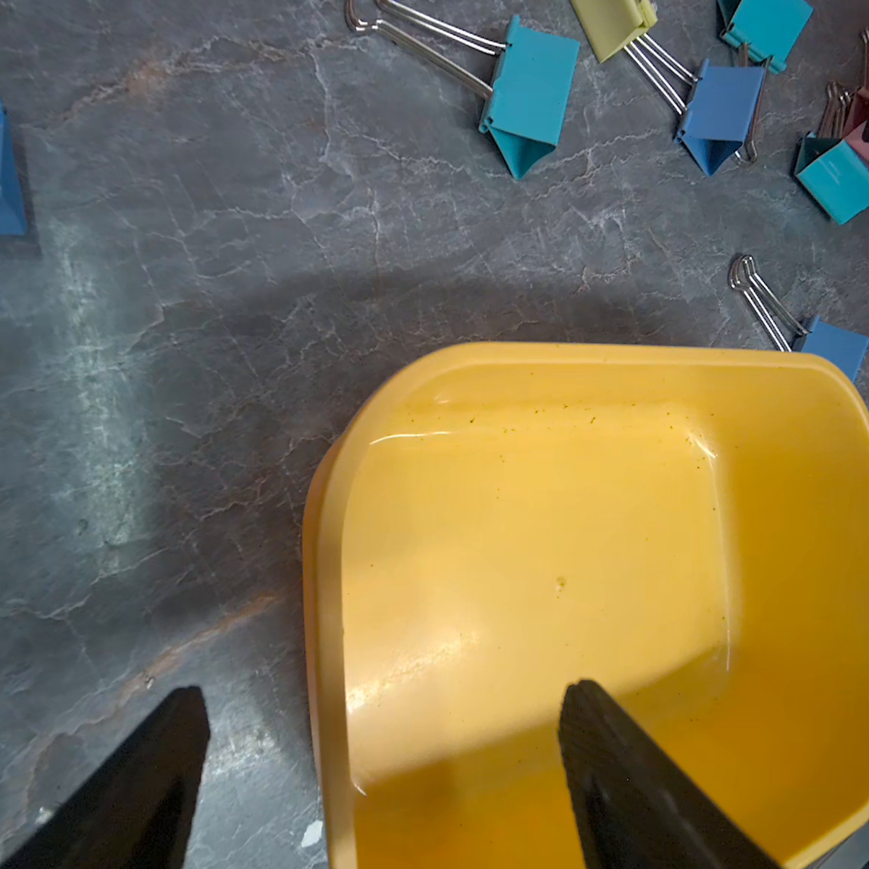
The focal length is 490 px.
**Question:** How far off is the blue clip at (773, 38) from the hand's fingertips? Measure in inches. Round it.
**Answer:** 16

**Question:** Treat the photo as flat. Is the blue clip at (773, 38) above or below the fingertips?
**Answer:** above

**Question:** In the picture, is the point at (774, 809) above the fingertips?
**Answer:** no

